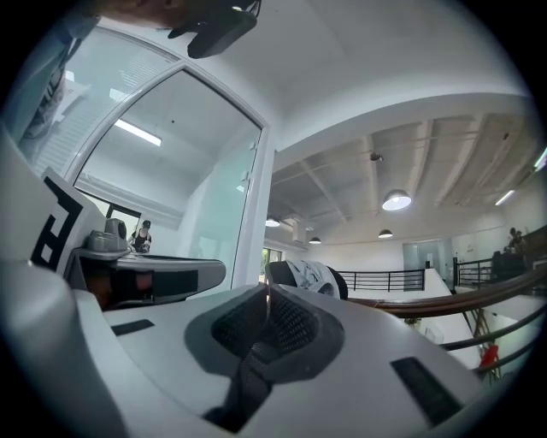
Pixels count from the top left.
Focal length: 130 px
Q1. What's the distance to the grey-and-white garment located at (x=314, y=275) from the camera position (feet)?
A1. Somewhere near 1.1 feet.

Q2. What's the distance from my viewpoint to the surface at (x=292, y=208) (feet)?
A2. The surface at (x=292, y=208) sits about 15.8 feet away.

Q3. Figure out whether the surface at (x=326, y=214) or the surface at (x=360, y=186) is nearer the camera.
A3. That's the surface at (x=360, y=186).

